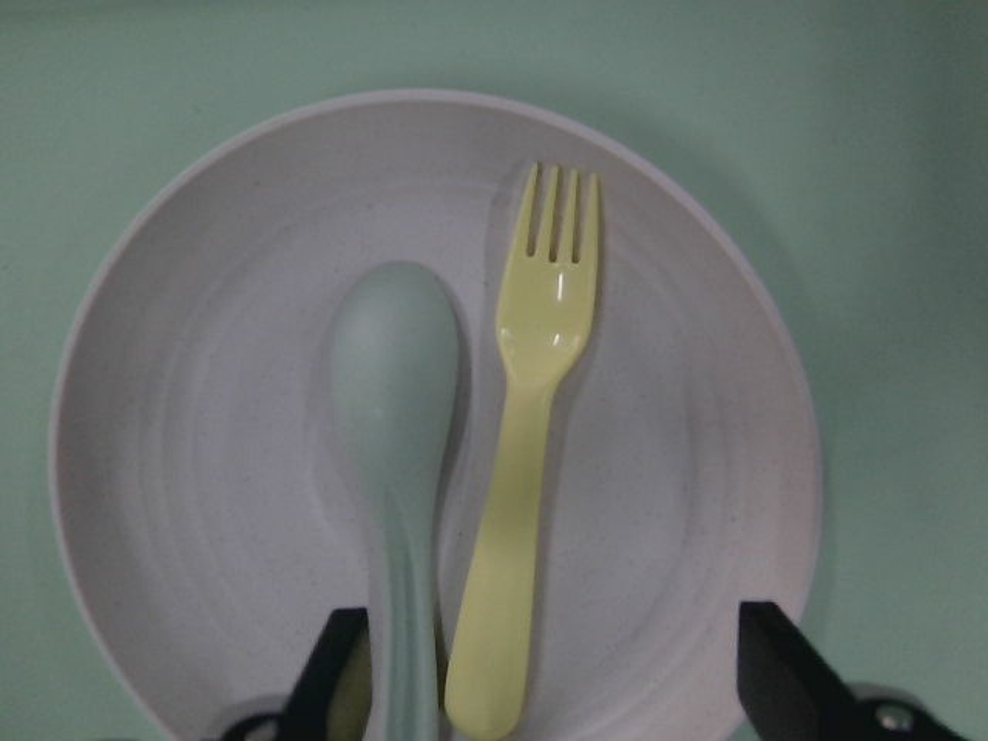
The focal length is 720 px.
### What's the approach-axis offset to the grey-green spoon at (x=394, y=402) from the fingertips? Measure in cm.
The remaining forward travel before the fingers are even with the grey-green spoon at (x=394, y=402) is 3.1 cm.

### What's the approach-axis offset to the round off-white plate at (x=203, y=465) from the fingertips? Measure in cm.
The remaining forward travel before the fingers are even with the round off-white plate at (x=203, y=465) is 4.8 cm.

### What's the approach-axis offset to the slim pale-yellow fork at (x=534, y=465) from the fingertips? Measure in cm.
The remaining forward travel before the fingers are even with the slim pale-yellow fork at (x=534, y=465) is 3.1 cm.

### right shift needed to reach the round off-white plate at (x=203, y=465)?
nope

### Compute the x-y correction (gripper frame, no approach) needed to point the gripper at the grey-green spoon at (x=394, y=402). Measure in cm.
To line the gripper up with the grey-green spoon at (x=394, y=402) in its own frame, it should move 3.9 cm left and 4.7 cm up.

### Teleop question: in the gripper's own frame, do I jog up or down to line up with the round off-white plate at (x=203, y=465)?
To aim directly at the round off-white plate at (x=203, y=465), the end effector must shift, in its own frame, up.

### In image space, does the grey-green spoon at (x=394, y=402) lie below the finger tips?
Nope.

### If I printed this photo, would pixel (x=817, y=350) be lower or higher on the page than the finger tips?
Pixel (x=817, y=350) is higher in the photo.

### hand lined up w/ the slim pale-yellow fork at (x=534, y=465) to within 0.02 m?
nope

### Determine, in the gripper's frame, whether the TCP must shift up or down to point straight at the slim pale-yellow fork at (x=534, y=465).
In gripper coordinates, pointing straight at the slim pale-yellow fork at (x=534, y=465) requires the gripper to move up.

